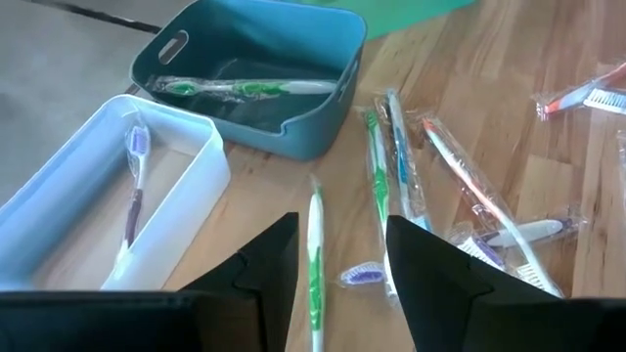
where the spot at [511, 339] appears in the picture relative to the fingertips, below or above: Below
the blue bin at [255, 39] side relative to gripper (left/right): Left
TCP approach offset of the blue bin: 12 inches
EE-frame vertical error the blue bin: Up 3 inches
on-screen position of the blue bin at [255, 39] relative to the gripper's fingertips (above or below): Above
